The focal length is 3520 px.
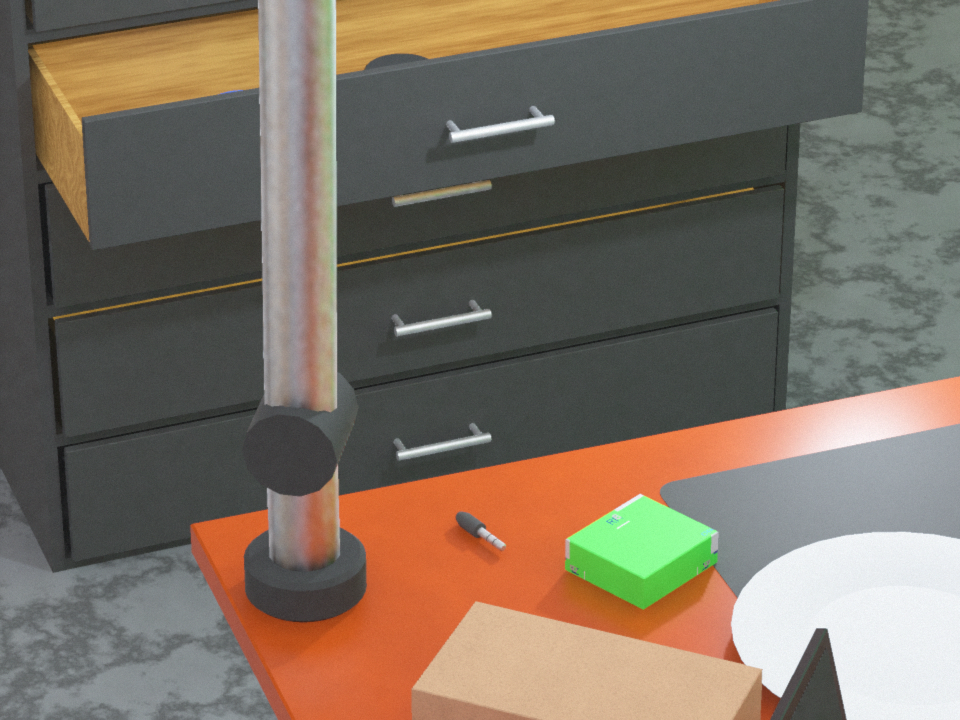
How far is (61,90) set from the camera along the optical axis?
3.75m

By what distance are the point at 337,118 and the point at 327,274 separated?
1128 mm

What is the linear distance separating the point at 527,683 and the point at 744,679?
151 millimetres

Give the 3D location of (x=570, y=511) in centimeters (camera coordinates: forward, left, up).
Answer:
(273.5, -7.0, -11.8)

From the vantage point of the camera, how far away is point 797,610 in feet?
8.54

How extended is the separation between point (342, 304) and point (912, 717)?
1.54 m

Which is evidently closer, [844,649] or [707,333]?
[844,649]

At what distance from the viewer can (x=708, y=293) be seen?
4104mm

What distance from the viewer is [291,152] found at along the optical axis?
242.3 cm

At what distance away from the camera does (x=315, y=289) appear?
2482 mm

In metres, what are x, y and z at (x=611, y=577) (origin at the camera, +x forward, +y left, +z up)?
(2.629, -0.098, -0.163)

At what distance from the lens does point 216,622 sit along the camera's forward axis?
12.754ft

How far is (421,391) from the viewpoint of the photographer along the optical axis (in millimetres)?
4022

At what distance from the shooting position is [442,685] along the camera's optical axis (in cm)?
244.3

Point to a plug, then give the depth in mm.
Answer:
[477, 529], 2698 mm

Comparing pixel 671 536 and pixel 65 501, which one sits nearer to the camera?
pixel 671 536

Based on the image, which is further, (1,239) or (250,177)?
(1,239)

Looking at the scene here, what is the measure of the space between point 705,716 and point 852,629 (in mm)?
219
